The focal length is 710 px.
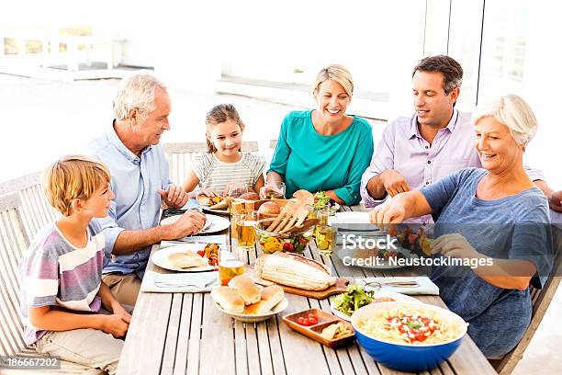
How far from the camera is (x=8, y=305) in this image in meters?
2.49

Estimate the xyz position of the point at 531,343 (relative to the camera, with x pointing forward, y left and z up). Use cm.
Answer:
(368, -130, -81)

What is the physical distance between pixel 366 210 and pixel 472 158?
520mm

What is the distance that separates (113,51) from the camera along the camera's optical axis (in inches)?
554

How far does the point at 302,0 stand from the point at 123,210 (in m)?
8.11

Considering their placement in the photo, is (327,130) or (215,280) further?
(327,130)

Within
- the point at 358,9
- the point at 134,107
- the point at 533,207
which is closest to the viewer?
the point at 533,207

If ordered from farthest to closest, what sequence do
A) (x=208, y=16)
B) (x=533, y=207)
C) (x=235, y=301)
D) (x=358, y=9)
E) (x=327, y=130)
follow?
1. (x=208, y=16)
2. (x=358, y=9)
3. (x=327, y=130)
4. (x=533, y=207)
5. (x=235, y=301)

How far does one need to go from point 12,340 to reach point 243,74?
9.80m

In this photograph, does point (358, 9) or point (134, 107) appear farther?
point (358, 9)

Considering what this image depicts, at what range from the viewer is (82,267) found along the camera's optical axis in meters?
2.37

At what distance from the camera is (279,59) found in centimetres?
1113

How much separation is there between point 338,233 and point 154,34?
11.4m

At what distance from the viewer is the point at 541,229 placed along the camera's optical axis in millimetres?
2172

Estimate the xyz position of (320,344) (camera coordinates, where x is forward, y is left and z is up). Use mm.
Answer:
(1797, -101, -396)

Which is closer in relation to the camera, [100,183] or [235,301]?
[235,301]

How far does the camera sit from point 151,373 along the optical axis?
1650 millimetres

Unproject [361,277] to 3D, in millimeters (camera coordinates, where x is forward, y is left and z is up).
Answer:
(2279, -258, -287)

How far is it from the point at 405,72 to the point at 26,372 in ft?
19.1

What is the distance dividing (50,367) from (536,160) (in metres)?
3.56

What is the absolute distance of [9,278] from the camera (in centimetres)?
256

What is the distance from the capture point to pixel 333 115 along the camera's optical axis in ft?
11.0

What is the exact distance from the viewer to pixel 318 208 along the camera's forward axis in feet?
8.06
